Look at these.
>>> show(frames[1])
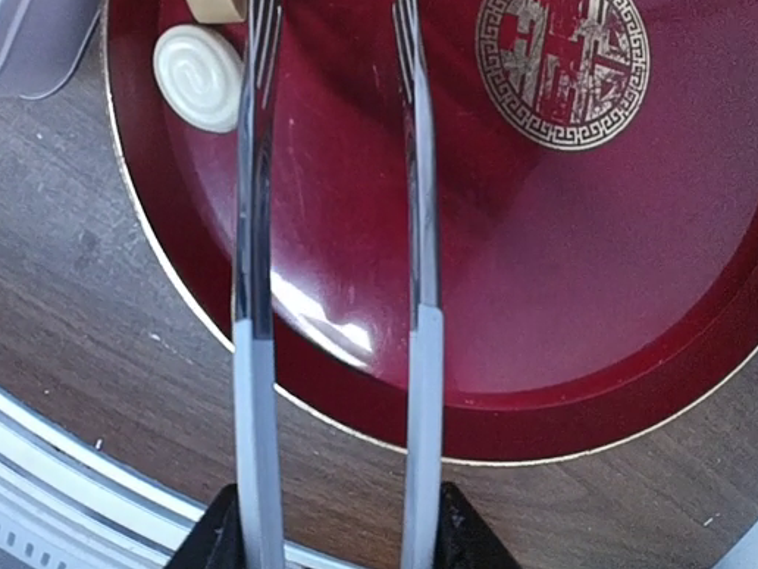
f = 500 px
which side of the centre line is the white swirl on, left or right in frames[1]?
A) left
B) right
A
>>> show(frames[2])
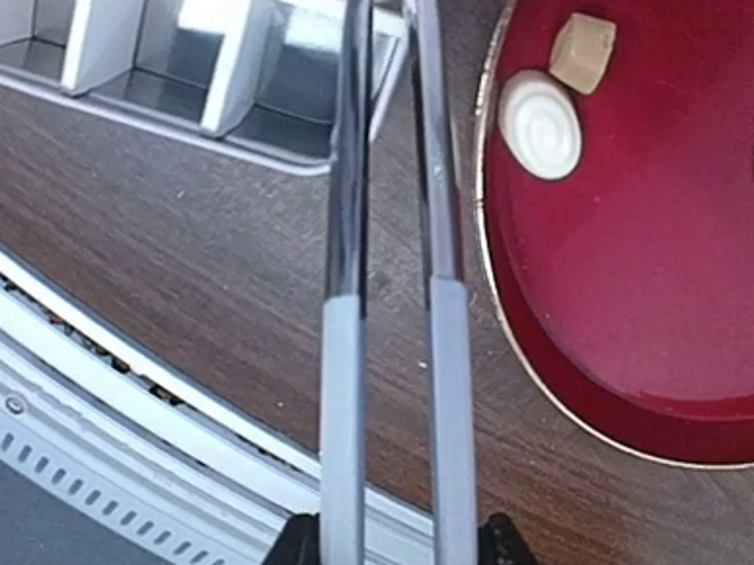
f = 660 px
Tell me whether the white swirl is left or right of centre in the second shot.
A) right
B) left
A
